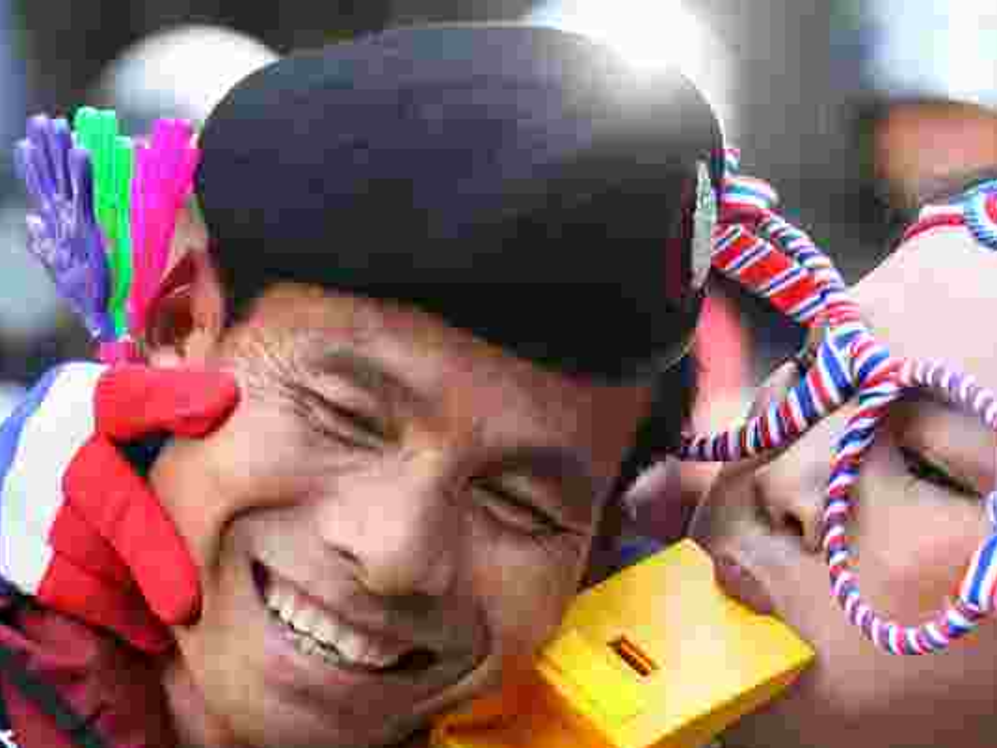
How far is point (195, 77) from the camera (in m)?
5.148
